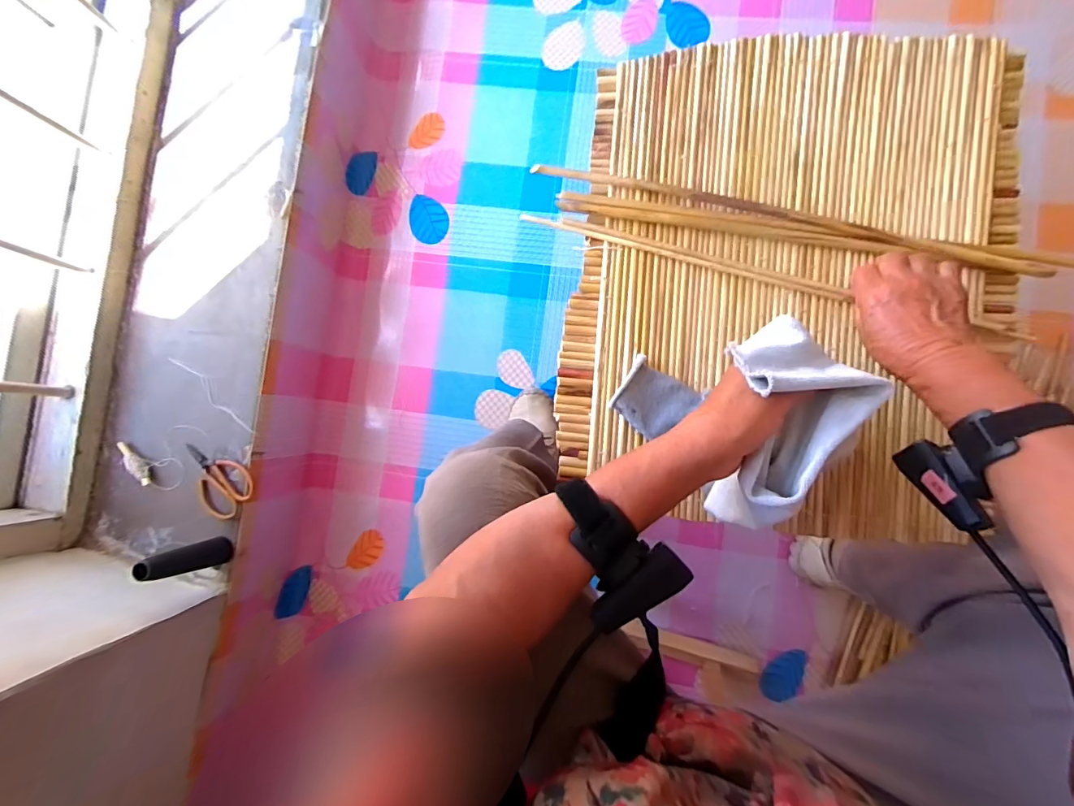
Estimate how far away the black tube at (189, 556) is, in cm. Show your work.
Endpoints: (131, 575), (234, 546)
Real span ~ 14.5 cm
Span in the image = sqrt((234 - 131)**2 + (575 - 546)**2) = 107 px
Focal length ~ 460 px
Distance from the camera = focal length * real span / span in the image = 460 * 14.5 / 107 = 62.3 cm
